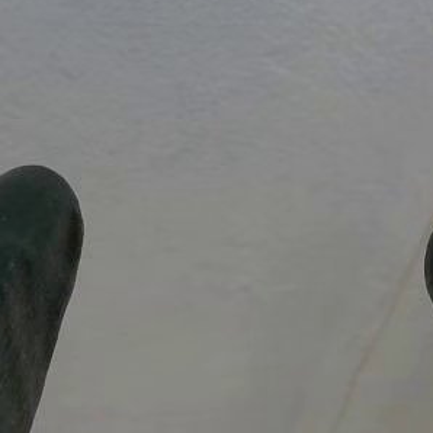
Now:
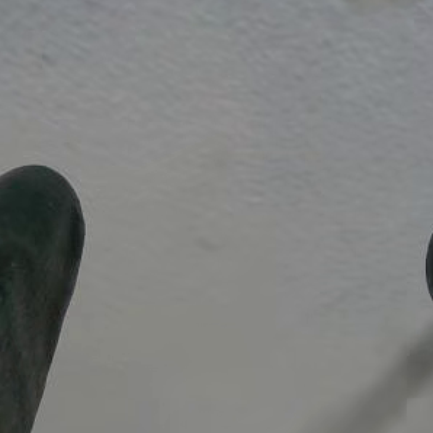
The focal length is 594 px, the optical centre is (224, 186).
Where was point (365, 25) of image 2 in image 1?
out of view
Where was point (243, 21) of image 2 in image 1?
out of view
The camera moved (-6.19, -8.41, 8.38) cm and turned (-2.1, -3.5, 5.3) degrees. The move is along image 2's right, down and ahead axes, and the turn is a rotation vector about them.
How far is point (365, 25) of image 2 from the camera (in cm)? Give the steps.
Match in image 1: out of view, so can't triangulate
Depth by eye ≈ 18.3 cm
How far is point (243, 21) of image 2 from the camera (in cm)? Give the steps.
Match in image 1: out of view, so can't triangulate
Depth by eye ≈ 17.2 cm
